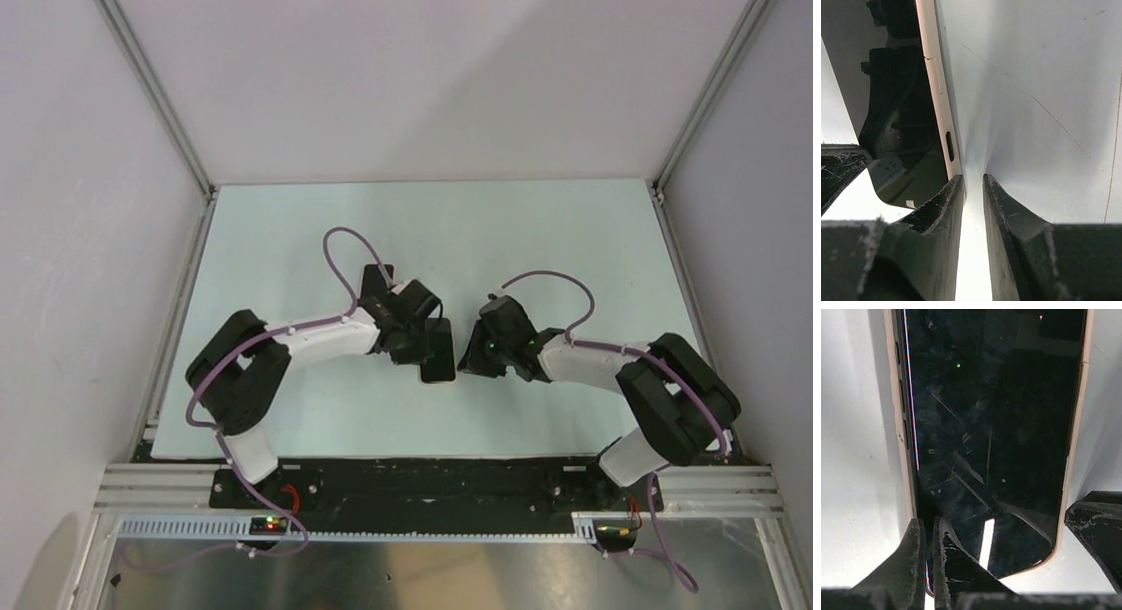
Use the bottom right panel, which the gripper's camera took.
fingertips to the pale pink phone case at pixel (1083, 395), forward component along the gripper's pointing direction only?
about 3.9 cm

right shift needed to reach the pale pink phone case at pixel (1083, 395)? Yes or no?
yes

